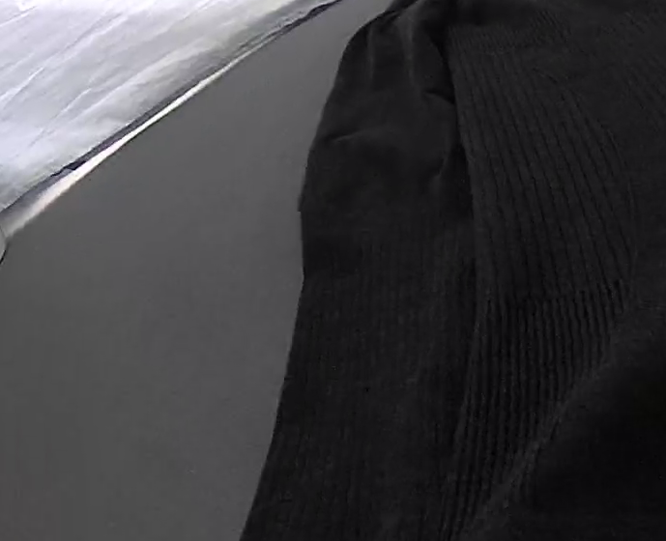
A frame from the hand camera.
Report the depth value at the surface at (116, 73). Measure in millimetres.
676 mm

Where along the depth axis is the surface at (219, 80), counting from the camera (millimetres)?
664 mm

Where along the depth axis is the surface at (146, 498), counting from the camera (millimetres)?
275 mm

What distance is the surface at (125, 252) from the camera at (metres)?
0.478 m

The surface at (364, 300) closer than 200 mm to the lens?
no

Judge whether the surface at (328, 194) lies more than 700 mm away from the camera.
no

